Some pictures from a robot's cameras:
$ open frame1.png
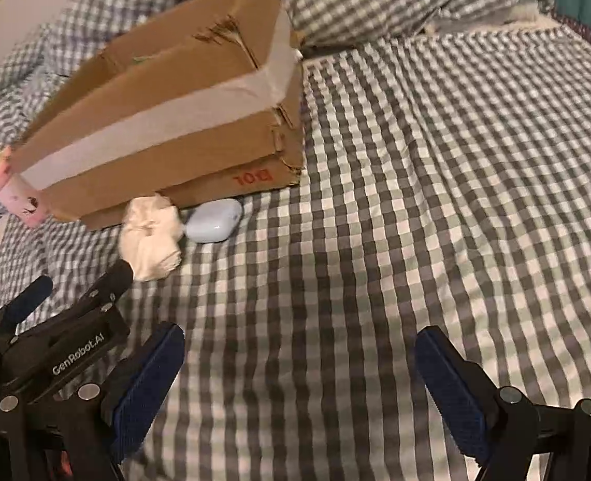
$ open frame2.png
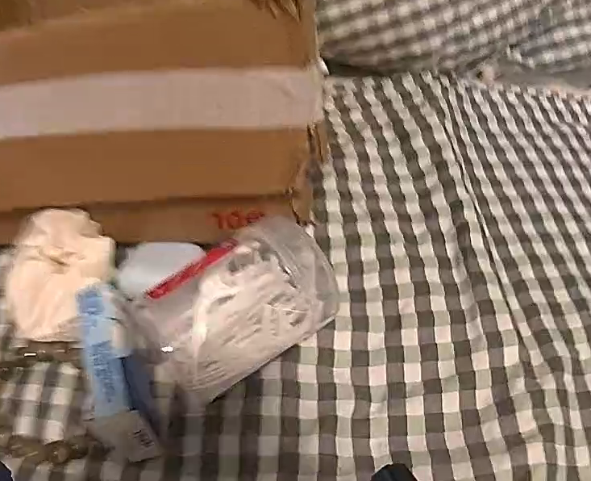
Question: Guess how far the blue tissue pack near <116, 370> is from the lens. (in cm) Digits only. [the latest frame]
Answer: 18.8

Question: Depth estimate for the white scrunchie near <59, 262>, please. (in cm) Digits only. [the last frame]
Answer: 25.7

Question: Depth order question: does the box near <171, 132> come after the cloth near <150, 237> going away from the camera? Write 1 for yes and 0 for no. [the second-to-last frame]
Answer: 0

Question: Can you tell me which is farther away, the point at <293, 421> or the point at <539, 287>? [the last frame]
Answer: point at <539, 287>

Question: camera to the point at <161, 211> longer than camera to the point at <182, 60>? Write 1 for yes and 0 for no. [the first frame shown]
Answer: 1

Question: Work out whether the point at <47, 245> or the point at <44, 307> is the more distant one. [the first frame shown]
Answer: point at <47, 245>

